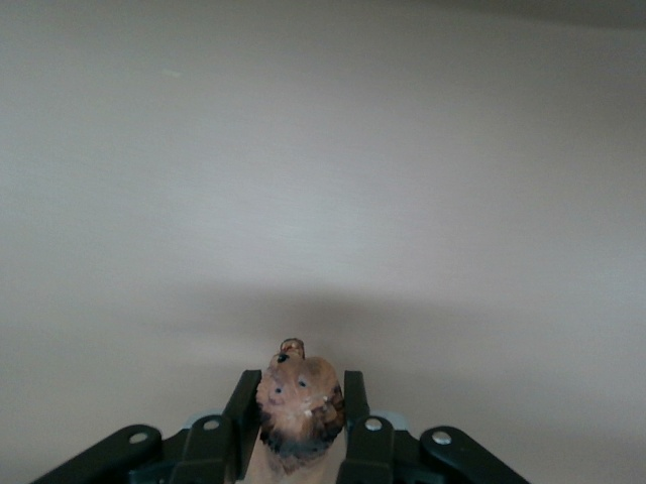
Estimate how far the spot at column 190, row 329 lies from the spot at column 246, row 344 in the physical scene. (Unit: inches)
1.5 inches.
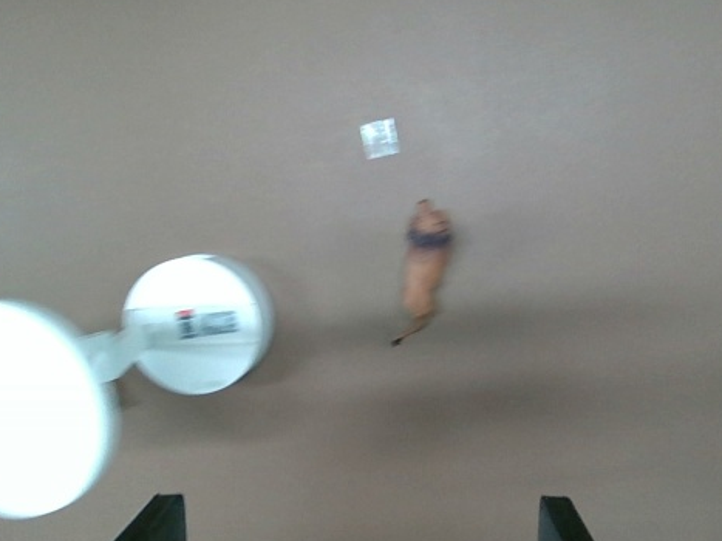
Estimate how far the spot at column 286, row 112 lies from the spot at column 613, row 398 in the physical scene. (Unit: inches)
14.5 inches.
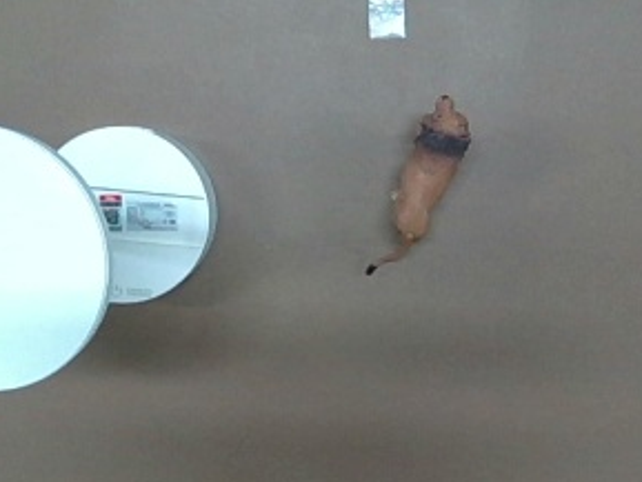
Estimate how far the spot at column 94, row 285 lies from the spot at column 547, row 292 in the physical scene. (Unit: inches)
13.7 inches.
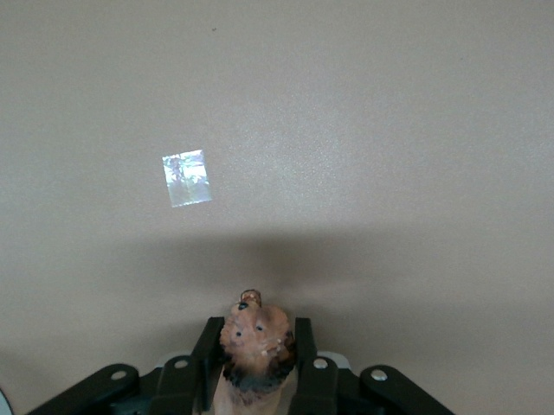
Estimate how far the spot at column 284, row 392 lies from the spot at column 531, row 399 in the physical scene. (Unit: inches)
5.6 inches.
